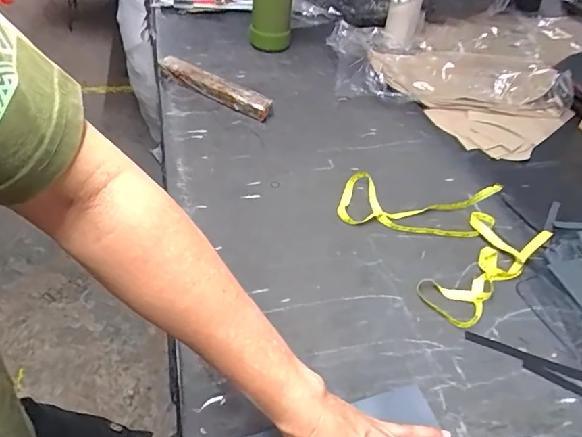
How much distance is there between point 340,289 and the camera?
544 millimetres

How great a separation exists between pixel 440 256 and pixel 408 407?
22.7 cm

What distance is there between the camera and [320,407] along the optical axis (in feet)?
1.152

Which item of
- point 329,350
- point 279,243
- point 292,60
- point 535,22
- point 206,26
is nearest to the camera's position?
point 329,350

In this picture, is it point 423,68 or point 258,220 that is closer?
point 258,220

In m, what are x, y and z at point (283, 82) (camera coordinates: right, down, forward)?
(-0.015, -0.297, 0.964)

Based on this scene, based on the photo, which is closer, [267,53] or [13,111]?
[13,111]

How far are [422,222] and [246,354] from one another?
1.316 ft

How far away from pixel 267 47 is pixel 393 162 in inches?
20.14

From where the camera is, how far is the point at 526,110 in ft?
3.124

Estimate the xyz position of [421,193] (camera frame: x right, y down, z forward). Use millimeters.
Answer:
(214, -40, 723)

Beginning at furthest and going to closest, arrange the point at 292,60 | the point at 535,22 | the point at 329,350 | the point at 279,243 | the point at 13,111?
the point at 535,22 > the point at 292,60 > the point at 279,243 > the point at 329,350 > the point at 13,111

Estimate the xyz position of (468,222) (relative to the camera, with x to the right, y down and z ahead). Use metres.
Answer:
(0.258, 0.005, 0.639)

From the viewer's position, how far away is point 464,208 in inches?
26.41

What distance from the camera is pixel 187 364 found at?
1.474 feet

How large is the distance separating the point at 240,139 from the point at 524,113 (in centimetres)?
62.4

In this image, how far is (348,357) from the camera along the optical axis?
1.564 feet

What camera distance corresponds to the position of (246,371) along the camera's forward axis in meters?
0.329

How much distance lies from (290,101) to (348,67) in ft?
0.431

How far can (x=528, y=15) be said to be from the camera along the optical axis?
134.2 cm

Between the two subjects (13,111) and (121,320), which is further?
(121,320)

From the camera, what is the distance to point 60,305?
60.00 inches

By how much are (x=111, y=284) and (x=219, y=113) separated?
0.580 m
